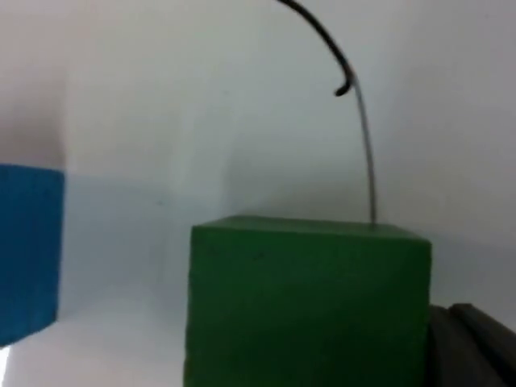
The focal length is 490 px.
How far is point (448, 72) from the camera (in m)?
0.150
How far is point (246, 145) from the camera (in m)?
0.157
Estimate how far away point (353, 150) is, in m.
0.153
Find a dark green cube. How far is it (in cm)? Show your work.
Location: (300, 302)
Opposite edges: (190, 300), (427, 312)
Size in pixels = √((427 - 190)² + (312 - 300)²) = 237 px
Real size ≈ 4.9 cm
Distance = focal length · real size / size in pixels = 490 · 4.9 / 237 = 10.1 cm
